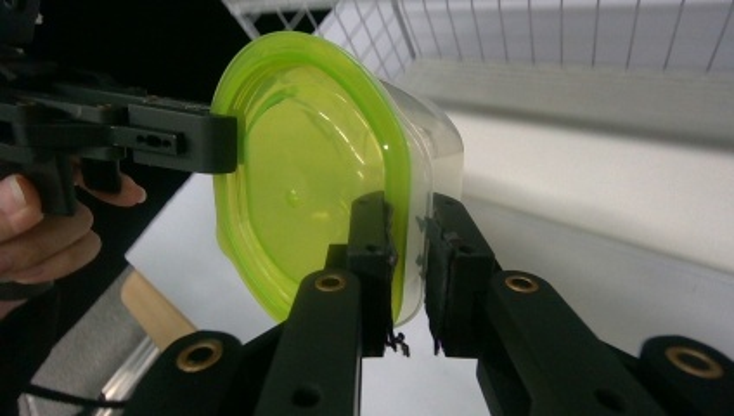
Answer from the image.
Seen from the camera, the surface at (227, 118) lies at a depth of 0.138 m.
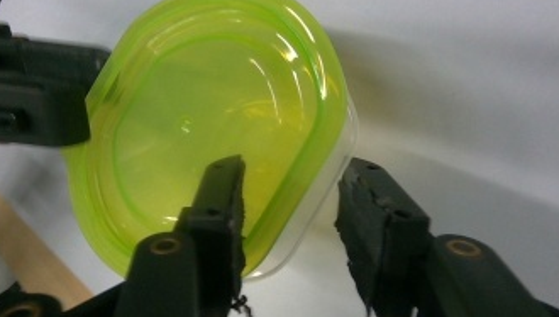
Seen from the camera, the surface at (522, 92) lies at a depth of 0.137 m.
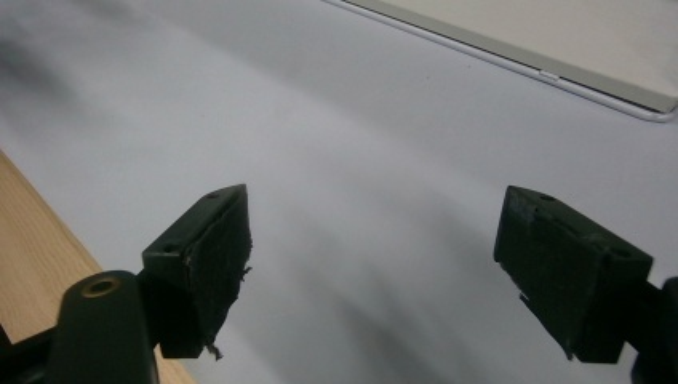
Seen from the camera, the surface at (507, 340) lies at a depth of 0.130 m.
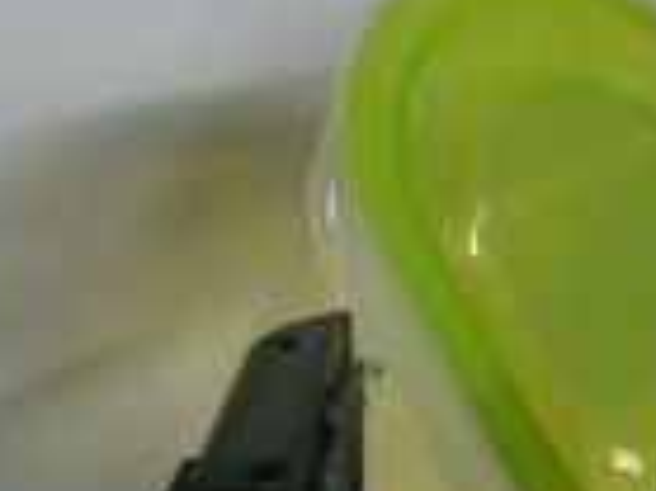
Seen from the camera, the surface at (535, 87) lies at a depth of 0.155 m.
